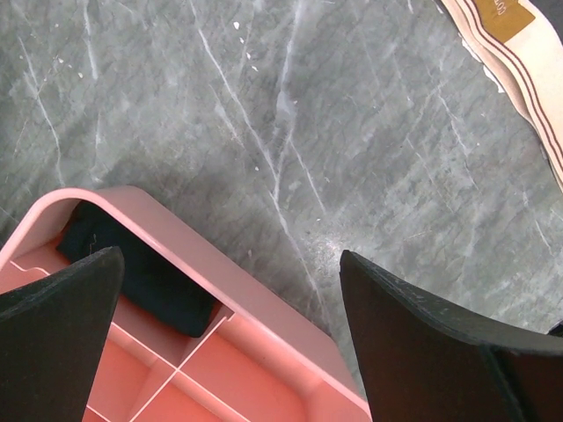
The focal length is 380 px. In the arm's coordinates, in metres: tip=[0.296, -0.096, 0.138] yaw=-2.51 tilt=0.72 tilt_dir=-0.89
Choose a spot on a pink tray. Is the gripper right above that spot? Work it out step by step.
Pink tray: at (260, 371)
Spot straight below the gripper: (245, 207)
Offset right in the picture ≈ 0.014 m
Offset up in the picture ≈ -0.129 m
Picture right, in the arm's axes = (cos(yaw), sin(yaw)) = (cos(-2.51), sin(-2.51)) = (-0.807, -0.590)
Picture up, in the arm's axes = (-sin(yaw), cos(yaw)) = (0.590, -0.807)
Move = offset right × picture right + offset up × picture up = 0.014 × (-0.807, -0.590) + (-0.129) × (0.590, -0.807) = (-0.087, 0.096) m
Goal = tip + move = (0.296, -0.096) + (-0.087, 0.096) = (0.209, 0.000) m
Distance to move = √((-0.087)² + 0.096²) = 0.130 m
Lined up (within 0.02 m)? 0.130 ≥ 0.02, so no
